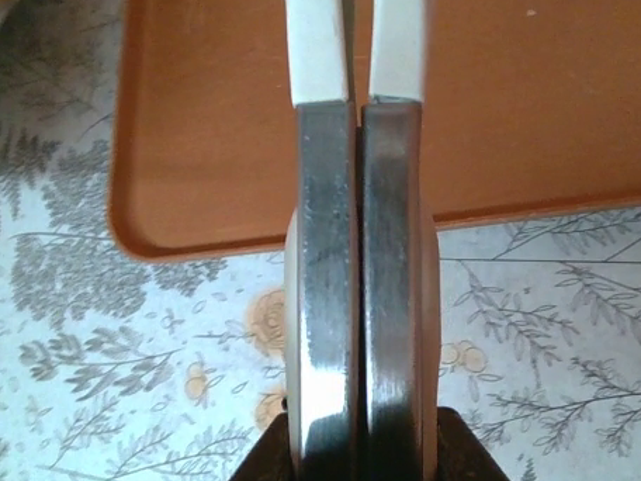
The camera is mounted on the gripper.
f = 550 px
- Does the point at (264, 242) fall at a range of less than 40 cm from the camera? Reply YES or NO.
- YES.
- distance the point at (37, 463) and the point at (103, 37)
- 0.246 m.
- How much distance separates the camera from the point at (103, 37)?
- 0.343 m.
